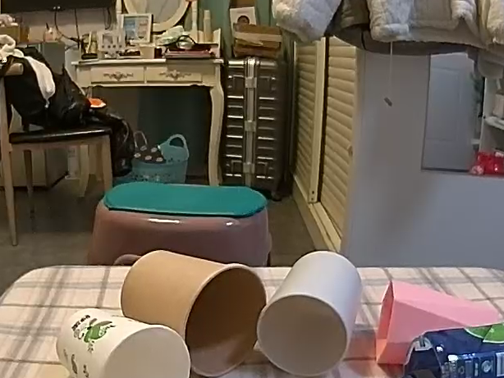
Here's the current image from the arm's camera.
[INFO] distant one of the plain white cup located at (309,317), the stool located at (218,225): stool
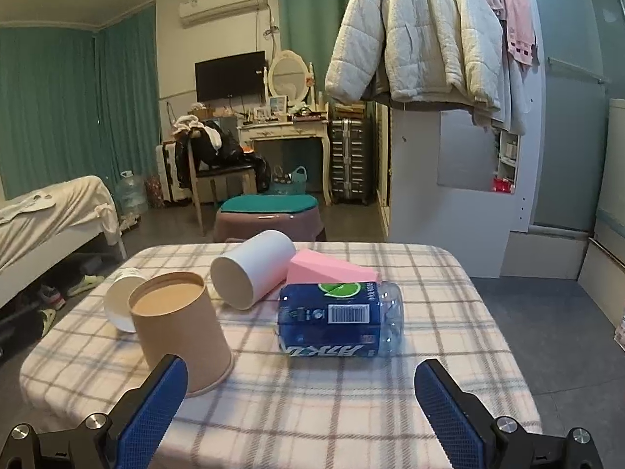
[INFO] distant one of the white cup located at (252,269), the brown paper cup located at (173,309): white cup
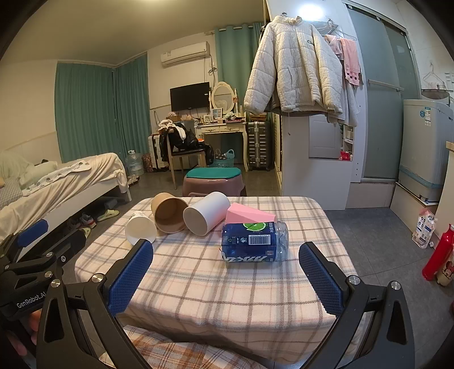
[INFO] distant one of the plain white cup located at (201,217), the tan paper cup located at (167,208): tan paper cup
